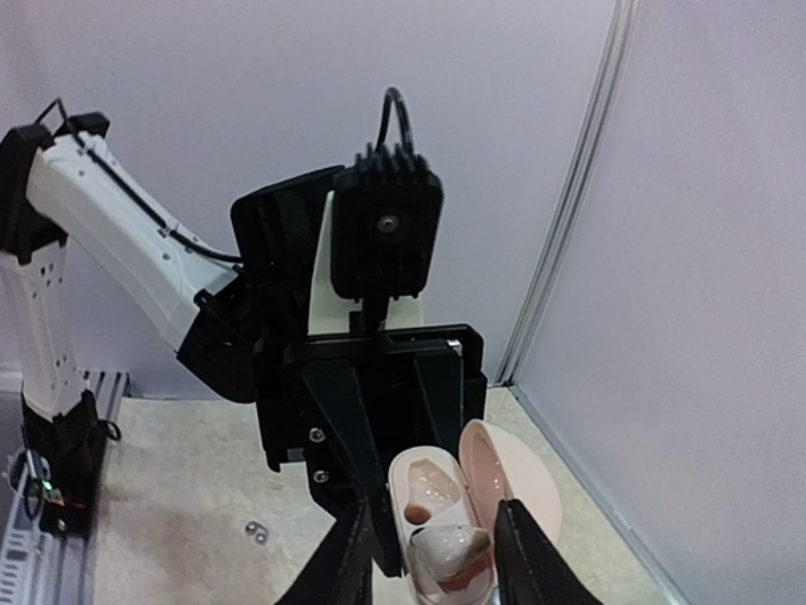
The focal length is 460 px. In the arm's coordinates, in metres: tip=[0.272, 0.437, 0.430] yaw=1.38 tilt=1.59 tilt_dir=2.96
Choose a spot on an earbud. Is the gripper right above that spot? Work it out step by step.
Earbud: pixel (450, 549)
Spot straight below the gripper: (428, 534)
Gap right in the picture ≈ 0.005 m
Gap up in the picture ≈ -0.004 m
Picture right, in the arm's axes = (cos(yaw), sin(yaw)) = (cos(1.38), sin(1.38)) = (0.190, 0.982)
Picture up, in the arm's axes = (-sin(yaw), cos(yaw)) = (-0.982, 0.190)
Move = gap right × picture right + gap up × picture up = 0.005 × (0.190, 0.982) + (-0.004) × (-0.982, 0.190) = (0.005, 0.004) m
New position = tip + move = (0.272, 0.437) + (0.005, 0.004) = (0.277, 0.441) m
Length of the move = √(0.005² + 0.004²) = 0.006 m
Lined up (within 0.02 m)? 0.006 < 0.02, so yes
